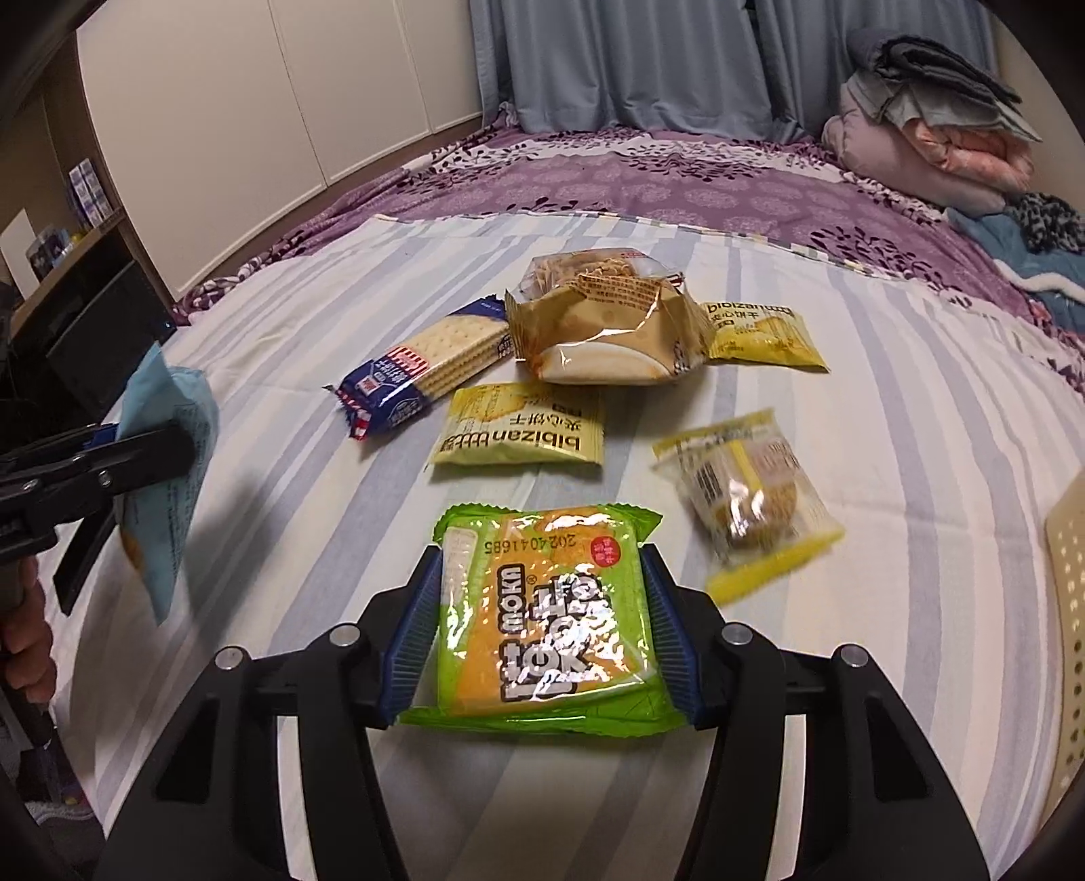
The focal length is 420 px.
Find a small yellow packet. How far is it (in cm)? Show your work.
Location: (510, 423)
Opposite edges: (446, 423), (602, 423)
Apparent size = 602 − 446 = 156 px
Real size ≈ 7.0 cm
Depth = focal length × real size / apparent size = 420 × 7.0 / 156 = 18.8 cm
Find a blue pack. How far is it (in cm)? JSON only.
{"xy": [397, 387], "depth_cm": 19.5}
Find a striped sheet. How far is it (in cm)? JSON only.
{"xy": [280, 530], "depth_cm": 17.6}
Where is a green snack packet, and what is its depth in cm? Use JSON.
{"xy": [544, 640], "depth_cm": 9.5}
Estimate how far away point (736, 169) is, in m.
0.702
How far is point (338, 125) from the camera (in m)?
0.676
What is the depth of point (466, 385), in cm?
21.9
